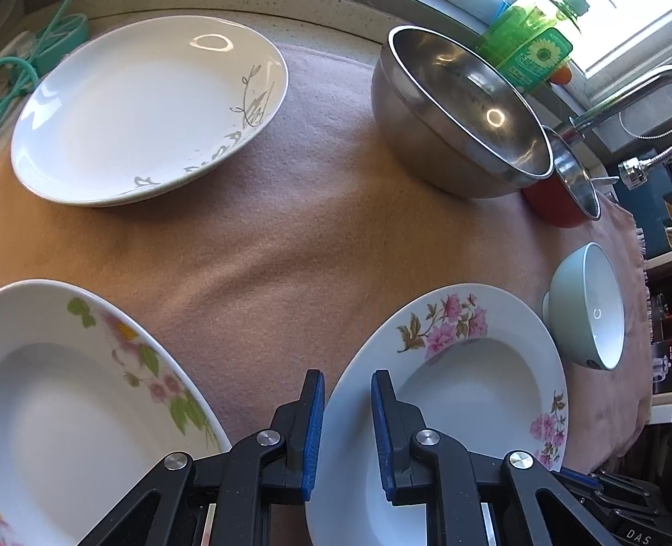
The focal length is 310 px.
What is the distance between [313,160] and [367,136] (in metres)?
0.052

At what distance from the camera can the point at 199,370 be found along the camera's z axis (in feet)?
0.410

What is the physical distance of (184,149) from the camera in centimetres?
15.1

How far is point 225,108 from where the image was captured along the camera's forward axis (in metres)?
0.169

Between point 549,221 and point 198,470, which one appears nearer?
point 198,470

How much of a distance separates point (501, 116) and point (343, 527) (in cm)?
29.4

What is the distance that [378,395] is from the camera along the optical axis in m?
0.100

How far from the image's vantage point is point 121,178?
5.15 inches

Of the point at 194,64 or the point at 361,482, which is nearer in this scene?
the point at 361,482

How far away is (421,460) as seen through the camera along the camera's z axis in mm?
68

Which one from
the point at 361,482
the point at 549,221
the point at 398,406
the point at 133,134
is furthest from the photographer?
the point at 549,221

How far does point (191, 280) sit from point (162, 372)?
0.174 ft

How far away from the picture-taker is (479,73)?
0.194 m

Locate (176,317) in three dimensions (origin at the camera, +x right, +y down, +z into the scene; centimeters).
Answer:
(-7.4, 1.9, 12.7)

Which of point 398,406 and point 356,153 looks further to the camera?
point 356,153

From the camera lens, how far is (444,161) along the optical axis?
15.7 centimetres

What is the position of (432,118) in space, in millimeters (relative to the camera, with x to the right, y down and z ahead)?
(48, -80, 137)

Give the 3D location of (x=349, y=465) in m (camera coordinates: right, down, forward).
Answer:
(0.005, 0.084, 0.115)

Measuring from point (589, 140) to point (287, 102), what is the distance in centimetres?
64.7

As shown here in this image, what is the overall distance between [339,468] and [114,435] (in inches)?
4.11

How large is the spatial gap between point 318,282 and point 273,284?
2.3 cm

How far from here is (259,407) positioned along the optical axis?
12.8 centimetres

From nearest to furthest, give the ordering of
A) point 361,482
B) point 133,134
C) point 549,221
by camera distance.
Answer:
1. point 361,482
2. point 133,134
3. point 549,221
